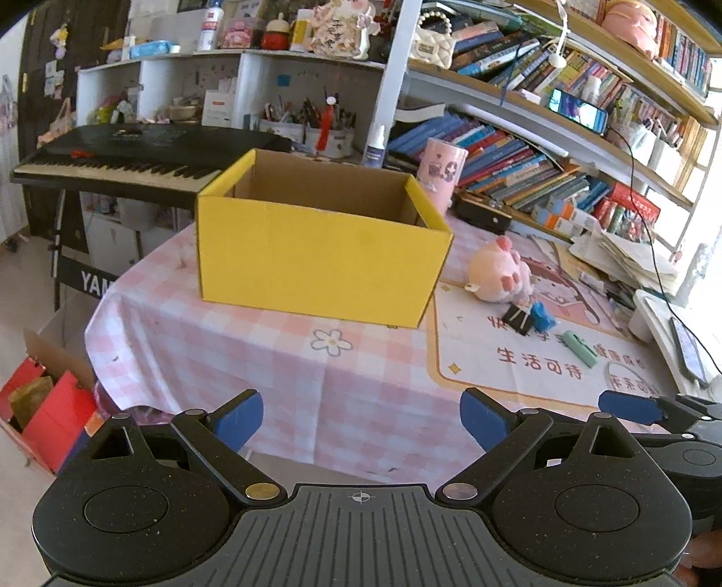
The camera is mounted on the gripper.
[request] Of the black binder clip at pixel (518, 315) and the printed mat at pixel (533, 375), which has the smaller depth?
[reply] The printed mat is closest.
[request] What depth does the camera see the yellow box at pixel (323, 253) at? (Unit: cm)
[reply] Around 30 cm.
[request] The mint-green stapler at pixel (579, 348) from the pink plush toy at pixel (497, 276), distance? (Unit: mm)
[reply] Estimated: 163 mm.
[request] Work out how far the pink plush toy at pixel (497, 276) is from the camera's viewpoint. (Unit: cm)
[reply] Approximately 41 cm.
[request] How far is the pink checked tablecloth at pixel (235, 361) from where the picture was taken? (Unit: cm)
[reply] Close to 32 cm.
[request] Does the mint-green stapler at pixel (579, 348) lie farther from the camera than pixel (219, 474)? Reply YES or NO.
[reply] YES
